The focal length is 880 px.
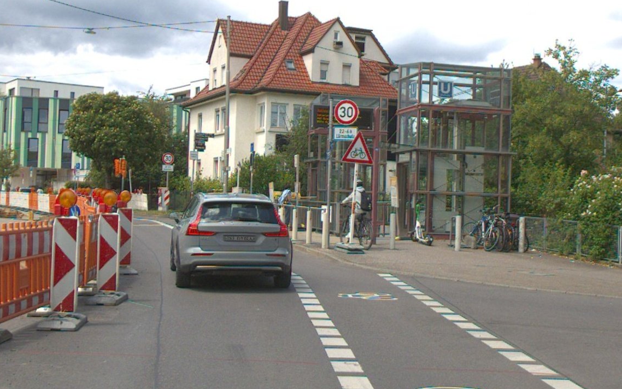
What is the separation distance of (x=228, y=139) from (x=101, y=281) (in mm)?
44802

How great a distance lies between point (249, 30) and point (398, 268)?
44470 mm

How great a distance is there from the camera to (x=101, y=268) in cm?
1184

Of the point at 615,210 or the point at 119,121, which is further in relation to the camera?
the point at 119,121

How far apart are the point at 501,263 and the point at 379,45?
4392 centimetres

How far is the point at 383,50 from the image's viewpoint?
204 feet

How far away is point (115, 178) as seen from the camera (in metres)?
65.8

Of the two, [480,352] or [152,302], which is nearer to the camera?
[480,352]

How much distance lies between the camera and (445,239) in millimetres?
25539

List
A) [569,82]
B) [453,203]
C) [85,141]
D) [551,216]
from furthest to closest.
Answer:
1. [85,141]
2. [569,82]
3. [453,203]
4. [551,216]

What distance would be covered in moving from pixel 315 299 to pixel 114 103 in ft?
149

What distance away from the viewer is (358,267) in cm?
1864

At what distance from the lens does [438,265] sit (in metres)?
18.7

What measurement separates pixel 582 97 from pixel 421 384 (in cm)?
3422

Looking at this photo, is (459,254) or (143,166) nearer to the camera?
(459,254)

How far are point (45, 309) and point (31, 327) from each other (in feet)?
2.64

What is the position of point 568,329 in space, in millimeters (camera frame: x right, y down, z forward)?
(3126, 1557, 10797)

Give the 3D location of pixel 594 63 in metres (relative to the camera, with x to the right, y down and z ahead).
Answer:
(12.66, -5.58, 39.57)

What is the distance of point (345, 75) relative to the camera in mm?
57248

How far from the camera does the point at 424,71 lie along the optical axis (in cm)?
2570

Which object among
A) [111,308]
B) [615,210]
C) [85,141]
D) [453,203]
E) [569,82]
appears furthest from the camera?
[85,141]

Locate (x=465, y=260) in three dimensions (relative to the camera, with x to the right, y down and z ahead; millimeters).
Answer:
(3514, 1429, 20110)

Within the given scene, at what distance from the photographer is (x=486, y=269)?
18.4 m
